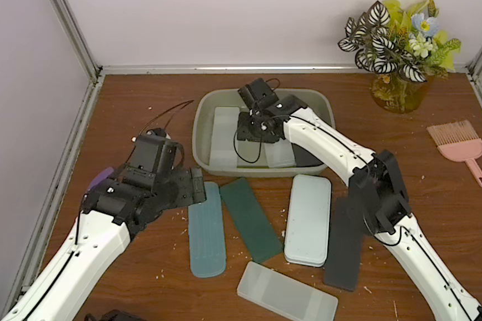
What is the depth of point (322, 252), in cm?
85.3
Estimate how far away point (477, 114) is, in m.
1.135
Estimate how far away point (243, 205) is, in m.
0.929
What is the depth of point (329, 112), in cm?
105.0
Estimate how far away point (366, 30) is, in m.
0.968
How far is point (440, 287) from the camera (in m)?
0.665
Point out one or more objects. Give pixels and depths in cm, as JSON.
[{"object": "pink comb brush", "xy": [458, 141], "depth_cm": 106.2}, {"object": "artificial plant in vase", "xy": [403, 49], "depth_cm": 93.1}, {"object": "translucent pencil case front", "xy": [294, 300], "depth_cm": 80.4}, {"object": "dark green pencil case", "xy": [259, 237], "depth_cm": 89.9}]
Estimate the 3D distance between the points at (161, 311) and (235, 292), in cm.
15.8
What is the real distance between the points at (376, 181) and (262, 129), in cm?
23.7
